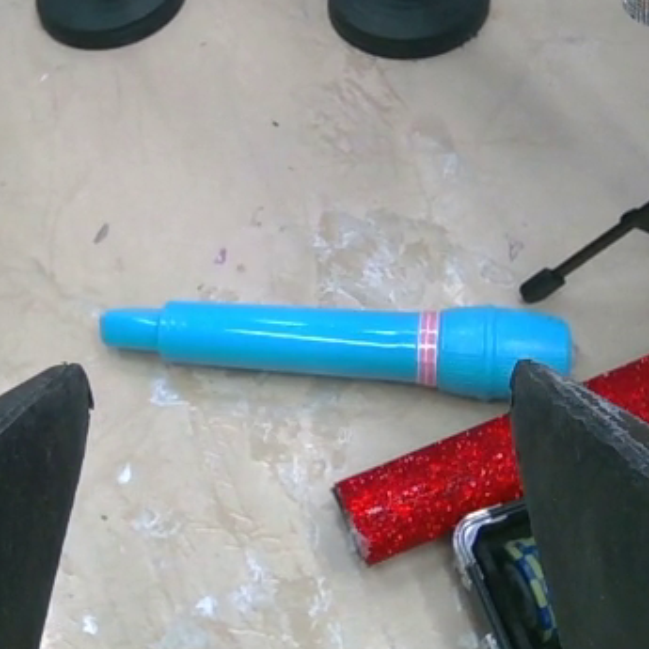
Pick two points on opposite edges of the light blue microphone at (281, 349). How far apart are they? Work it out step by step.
True size ~ 22.7 cm
Opposite edges: (113, 346), (570, 355)
Apparent size = sqrt((570 - 113)**2 + (355 - 346)**2) = 457 px
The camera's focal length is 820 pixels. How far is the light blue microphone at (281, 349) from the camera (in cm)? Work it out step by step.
Depth = focal length * true size / apparent size = 820 * 22.7 / 457 = 40.7 cm
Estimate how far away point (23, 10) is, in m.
0.596
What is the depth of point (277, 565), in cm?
37.4
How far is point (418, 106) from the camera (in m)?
0.511
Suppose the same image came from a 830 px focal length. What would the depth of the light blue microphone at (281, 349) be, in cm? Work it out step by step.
Depth = focal length * true size / apparent size = 830 * 22.7 / 457 = 41.2 cm
